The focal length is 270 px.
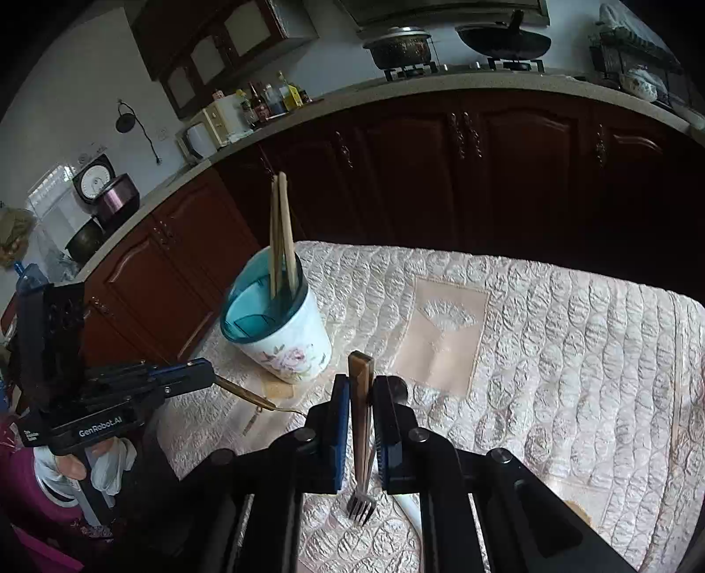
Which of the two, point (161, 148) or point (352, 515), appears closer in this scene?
point (352, 515)

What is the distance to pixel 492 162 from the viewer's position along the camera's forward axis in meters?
0.646

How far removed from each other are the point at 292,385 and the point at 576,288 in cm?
38.2

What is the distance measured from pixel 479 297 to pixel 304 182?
95.1cm

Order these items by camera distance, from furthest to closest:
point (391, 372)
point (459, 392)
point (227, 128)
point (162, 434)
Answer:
point (227, 128) > point (162, 434) > point (391, 372) > point (459, 392)

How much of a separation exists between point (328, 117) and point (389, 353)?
83.0cm

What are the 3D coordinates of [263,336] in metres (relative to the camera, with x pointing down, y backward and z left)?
(0.026, -0.265, 0.095)

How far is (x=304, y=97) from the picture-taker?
3.393 ft

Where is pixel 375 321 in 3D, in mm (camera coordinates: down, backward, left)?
(15, -372, -25)

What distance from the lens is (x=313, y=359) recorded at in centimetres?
32.5

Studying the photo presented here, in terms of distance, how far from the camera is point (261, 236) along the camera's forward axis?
56.69 inches

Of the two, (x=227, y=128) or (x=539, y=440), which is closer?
(x=539, y=440)

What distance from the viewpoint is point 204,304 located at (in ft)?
4.113

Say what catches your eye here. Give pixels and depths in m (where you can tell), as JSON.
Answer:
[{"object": "table", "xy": [573, 352], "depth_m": 0.234}, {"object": "spoon", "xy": [250, 394]}]

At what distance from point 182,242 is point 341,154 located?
849 mm

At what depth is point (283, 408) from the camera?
32.5 cm

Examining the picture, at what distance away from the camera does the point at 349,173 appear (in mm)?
905

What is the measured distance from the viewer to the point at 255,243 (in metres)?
1.481
